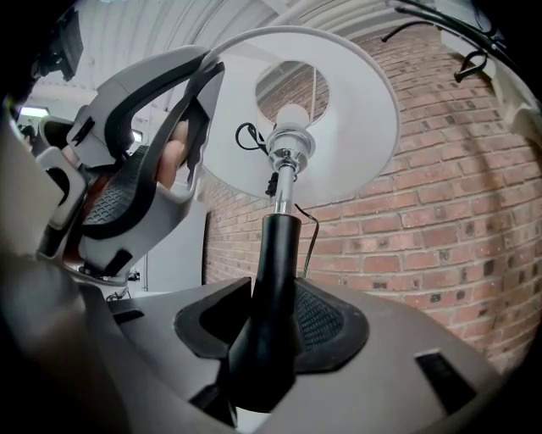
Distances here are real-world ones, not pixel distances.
Based on this photo, what's the distance between the spot at pixel (x=389, y=189) and the spot at pixel (x=207, y=266)? Reply in plain English.
142.6 centimeters
Determine whether the spot at pixel (x=248, y=231) is located at a distance greater than 40 centimeters from the camera. Answer yes or no.
Yes.
Please tell me the depth of the spot at pixel (x=385, y=212) as seen from the camera. Reply in plain English.
Close to 30.6 centimeters.
Relative to the camera, is the spot at pixel (x=207, y=266) nearer than the spot at pixel (x=331, y=254)? Answer yes or no.
No.
